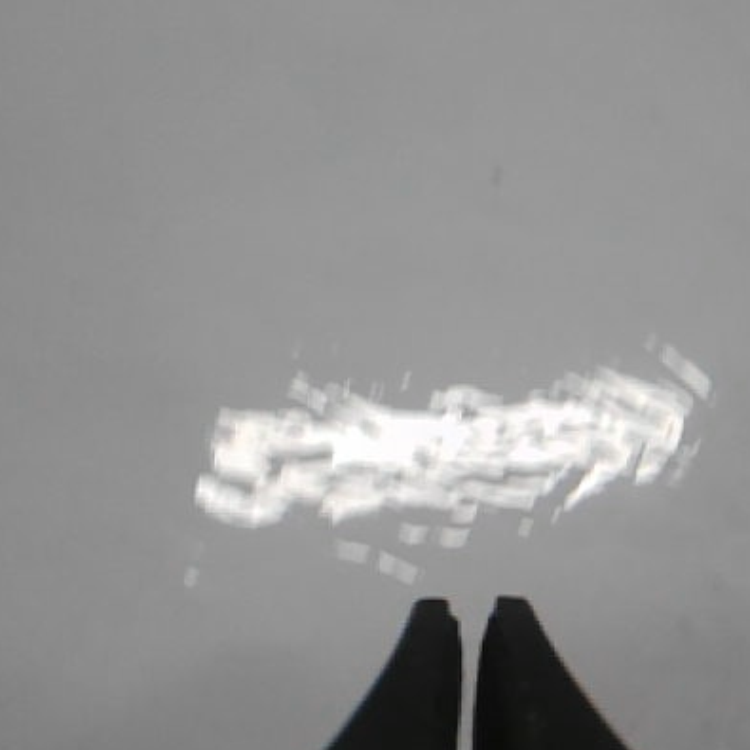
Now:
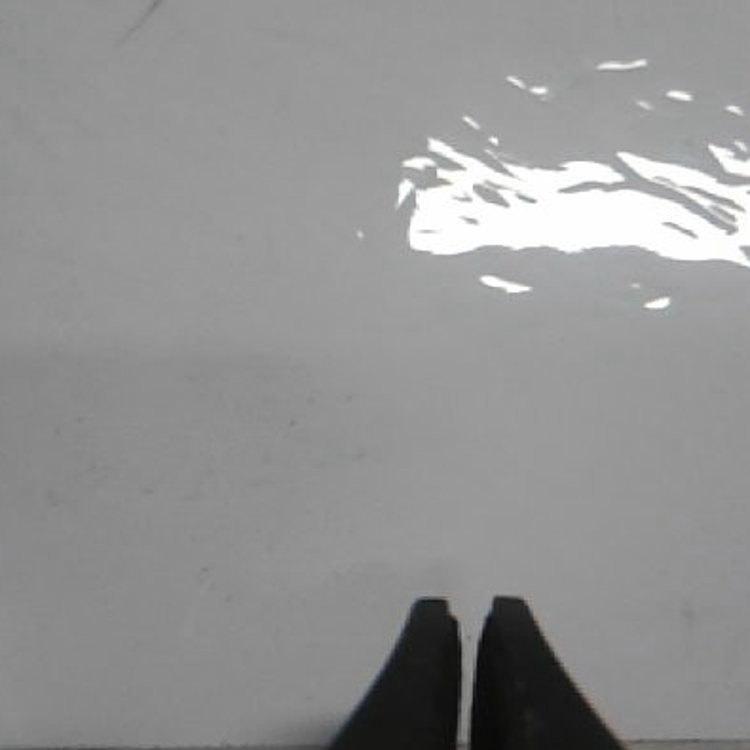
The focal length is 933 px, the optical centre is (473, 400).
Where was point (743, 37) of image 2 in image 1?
[411, 395]
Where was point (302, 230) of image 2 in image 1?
[7, 628]
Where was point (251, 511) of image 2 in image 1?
out of view
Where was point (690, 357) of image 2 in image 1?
hidden
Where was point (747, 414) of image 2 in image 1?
hidden
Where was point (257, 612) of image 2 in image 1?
out of view
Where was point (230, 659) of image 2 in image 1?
out of view
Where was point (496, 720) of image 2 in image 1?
on the gripper
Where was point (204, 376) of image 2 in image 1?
out of view
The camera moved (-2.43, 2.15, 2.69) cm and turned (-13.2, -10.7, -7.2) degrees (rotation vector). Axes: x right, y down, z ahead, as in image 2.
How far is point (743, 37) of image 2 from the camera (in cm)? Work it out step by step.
Same point in image 1: (411, 395)
Lens distortion: small
Corrected for the turn = (411, 395) rotated by (13.2, 10.7, 7.2) degrees = (602, 178)
Shift in x = 602 - 743 = -141 px
Pixels from centre = 602 - 473 = 129 px
Depth = (focal length * move right - pixels from centre * move ahead) / shift = (933 * (-2.43) - 129 * 2.69) / (-141) = (-2267.19 - 347.01) / (-141) = -2614.2 / (-141) = 18.5 cm
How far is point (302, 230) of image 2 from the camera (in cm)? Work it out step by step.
Same point in image 1: (7, 628)
Lens distortion: small
Corrected for the turn = (7, 628) rotated by (13.2, 10.7, 7.2) degrees = (206, 357)
Shift in y = 357 - 230 = 127 px
Pixels from centre = 357 - 400 = -43 px
Depth = (focal length * move down - pixels from centre * move ahead) / shift = (933 * 2.15 - (-43) * 2.69) / 127 = (2005.95 - (-115.67)) / 127 = 2121.62 / 127 = 16.7 cm
